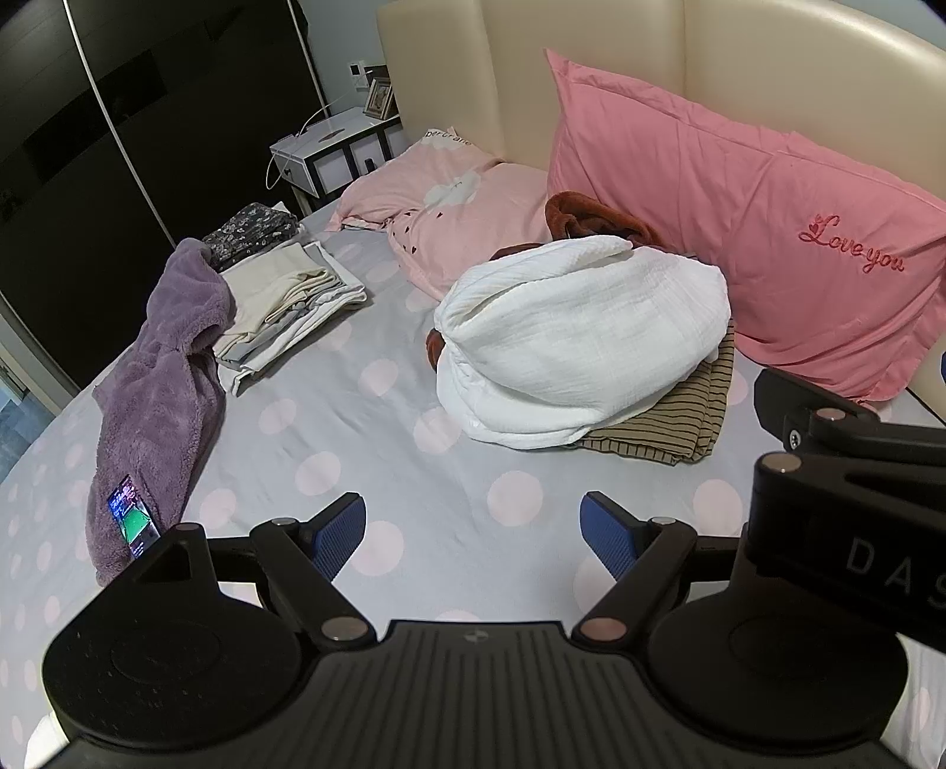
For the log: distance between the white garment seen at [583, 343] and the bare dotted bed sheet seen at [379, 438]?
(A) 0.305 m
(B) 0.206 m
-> A
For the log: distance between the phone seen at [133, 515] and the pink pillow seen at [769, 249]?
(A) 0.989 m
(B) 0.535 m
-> A
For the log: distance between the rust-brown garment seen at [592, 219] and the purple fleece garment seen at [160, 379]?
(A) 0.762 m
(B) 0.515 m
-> A
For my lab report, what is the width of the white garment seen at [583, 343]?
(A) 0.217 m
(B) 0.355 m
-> A
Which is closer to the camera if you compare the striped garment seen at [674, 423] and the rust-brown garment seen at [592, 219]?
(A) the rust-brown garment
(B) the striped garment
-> B
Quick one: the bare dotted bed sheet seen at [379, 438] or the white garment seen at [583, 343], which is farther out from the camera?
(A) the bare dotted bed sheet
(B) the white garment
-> A
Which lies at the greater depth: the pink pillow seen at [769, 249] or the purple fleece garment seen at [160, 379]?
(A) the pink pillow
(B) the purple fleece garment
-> B
